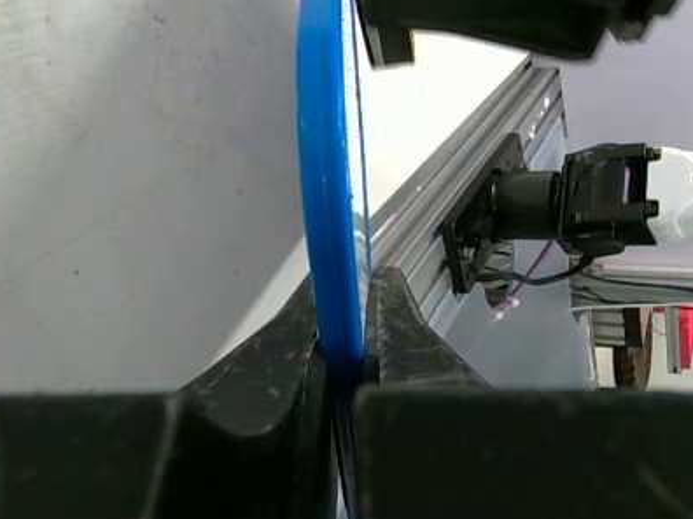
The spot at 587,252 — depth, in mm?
It's about 557mm away.

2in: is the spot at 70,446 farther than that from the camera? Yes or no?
no

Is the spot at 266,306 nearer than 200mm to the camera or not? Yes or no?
no

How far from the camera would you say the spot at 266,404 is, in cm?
I'd estimate 7.8cm.

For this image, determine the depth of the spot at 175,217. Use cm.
Depth: 29.7cm.

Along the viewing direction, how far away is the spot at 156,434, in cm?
Around 4.0cm.

